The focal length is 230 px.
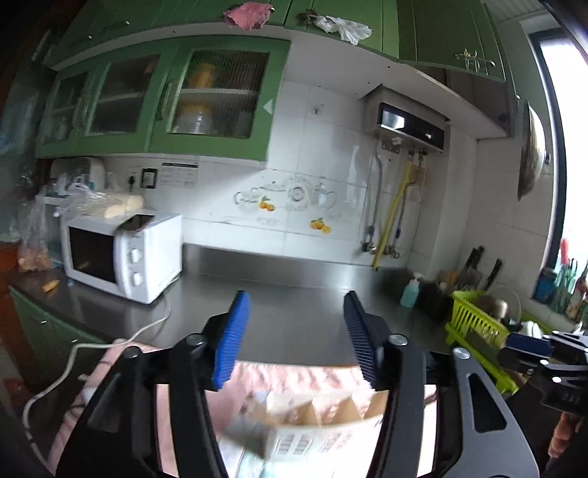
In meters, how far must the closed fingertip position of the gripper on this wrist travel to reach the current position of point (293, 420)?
0.277

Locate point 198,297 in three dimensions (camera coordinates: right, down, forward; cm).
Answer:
(-34.5, 20.9, 72.9)

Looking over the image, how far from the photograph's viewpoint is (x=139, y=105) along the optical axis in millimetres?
495

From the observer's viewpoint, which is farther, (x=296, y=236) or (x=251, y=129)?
(x=296, y=236)

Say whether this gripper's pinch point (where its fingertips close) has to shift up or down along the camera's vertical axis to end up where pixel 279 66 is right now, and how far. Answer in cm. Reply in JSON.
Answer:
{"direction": "up", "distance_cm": 53.0}

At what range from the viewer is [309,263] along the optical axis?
0.995 meters

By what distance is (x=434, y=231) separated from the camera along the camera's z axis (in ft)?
3.013

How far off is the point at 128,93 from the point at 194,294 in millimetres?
756

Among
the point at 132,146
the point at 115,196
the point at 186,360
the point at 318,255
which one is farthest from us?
the point at 318,255

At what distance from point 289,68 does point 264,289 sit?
0.892 meters

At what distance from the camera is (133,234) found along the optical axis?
0.521 m

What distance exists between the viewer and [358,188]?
3.175 feet

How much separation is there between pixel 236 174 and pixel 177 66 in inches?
19.82

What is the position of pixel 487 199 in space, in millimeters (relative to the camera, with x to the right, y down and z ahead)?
(918, -183, 791)

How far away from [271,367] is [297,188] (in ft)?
2.286

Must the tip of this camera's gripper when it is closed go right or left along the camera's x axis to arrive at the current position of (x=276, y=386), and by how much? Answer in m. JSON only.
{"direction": "left", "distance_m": 0.041}

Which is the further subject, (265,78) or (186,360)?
(265,78)

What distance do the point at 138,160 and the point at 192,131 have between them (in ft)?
1.282

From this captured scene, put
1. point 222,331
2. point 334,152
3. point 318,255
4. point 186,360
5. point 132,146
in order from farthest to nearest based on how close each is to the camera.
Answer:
point 318,255
point 334,152
point 132,146
point 222,331
point 186,360

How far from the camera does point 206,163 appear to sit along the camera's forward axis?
0.851m

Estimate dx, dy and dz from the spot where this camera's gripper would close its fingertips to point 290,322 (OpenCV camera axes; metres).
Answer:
(-0.019, 0.238, 0.569)

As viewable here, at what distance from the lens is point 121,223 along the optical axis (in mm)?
532

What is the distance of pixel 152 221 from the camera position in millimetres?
602

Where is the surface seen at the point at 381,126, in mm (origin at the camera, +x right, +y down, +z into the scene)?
(319, -418, 734)

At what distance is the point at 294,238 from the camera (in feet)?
3.216

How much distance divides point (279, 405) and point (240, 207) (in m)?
0.786

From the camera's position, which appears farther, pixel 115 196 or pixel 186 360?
pixel 115 196
